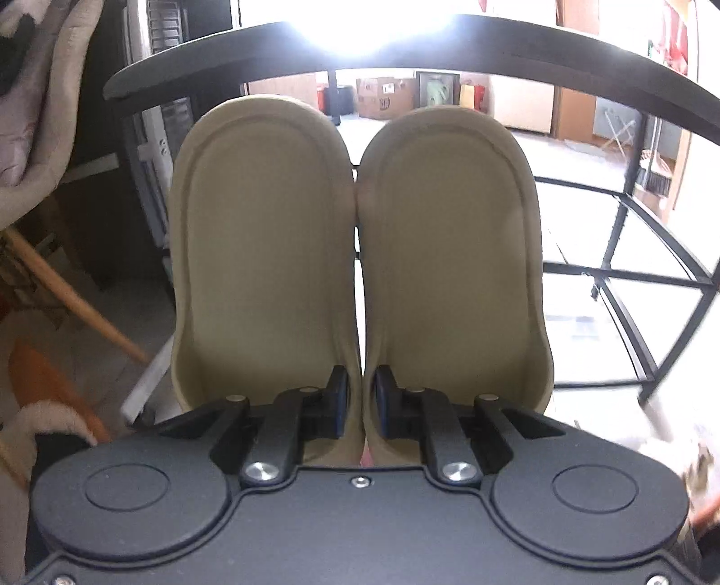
Q1. Tell me which of the surface at x=227, y=346 and the surface at x=218, y=445 sits nearer to the lens.
a. the surface at x=227, y=346 b. the surface at x=218, y=445
A1. b. the surface at x=218, y=445

Q2. Ranking the surface at x=186, y=237 and the surface at x=507, y=519 by distance from the camera, which comes out farther?
a. the surface at x=507, y=519 b. the surface at x=186, y=237
A2. b. the surface at x=186, y=237

Q3. depth of the surface at x=568, y=303
a. 37.2 in b. 56.3 in c. 85.2 in d. 24.5 in
A3. d. 24.5 in

